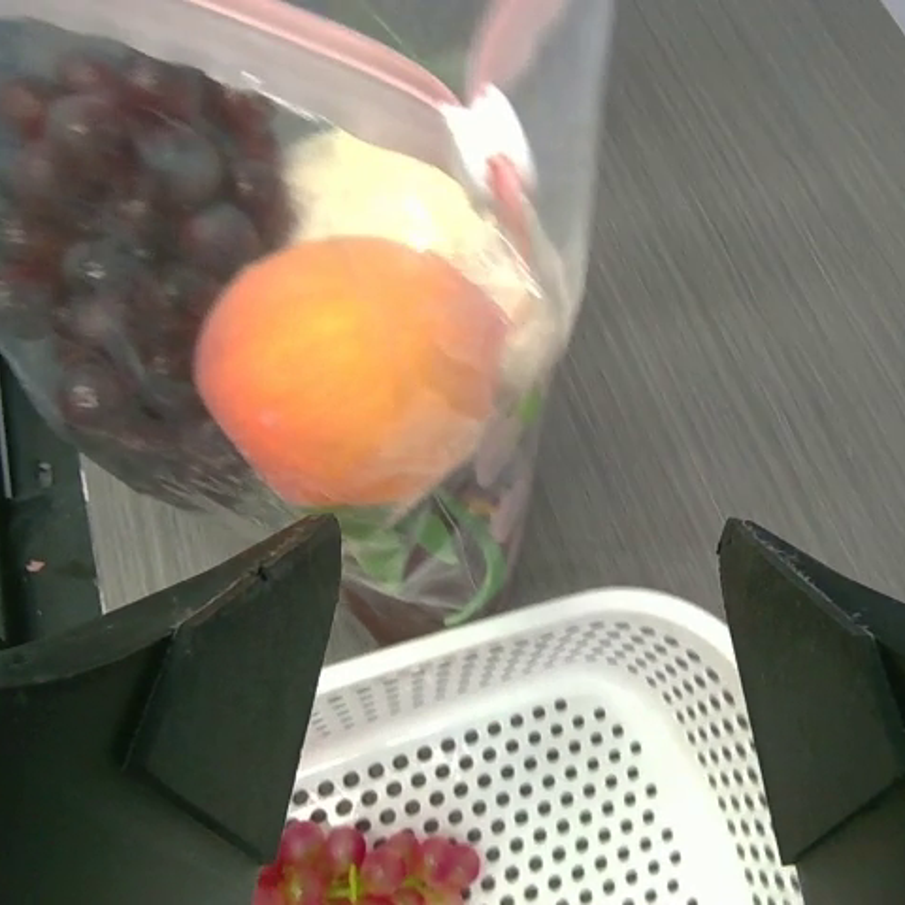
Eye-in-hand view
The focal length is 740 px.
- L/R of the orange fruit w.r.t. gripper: Left.
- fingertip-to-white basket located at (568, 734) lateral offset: Right by 1.7 centimetres.
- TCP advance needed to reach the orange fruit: 4.7 centimetres.
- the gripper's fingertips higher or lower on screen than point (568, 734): Higher.
